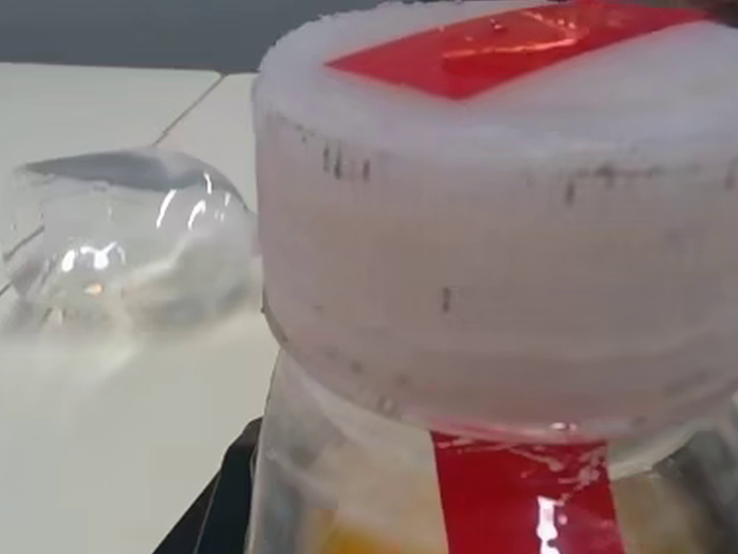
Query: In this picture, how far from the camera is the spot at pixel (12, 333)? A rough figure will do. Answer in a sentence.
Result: The range from the camera to the spot at pixel (12, 333) is 33 cm.
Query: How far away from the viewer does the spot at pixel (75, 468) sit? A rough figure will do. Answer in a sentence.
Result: Relative to the camera, the spot at pixel (75, 468) sits at a depth of 26 cm.
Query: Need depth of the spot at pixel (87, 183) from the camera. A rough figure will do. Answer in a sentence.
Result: From the viewpoint of this photo, the spot at pixel (87, 183) is 32 cm away.
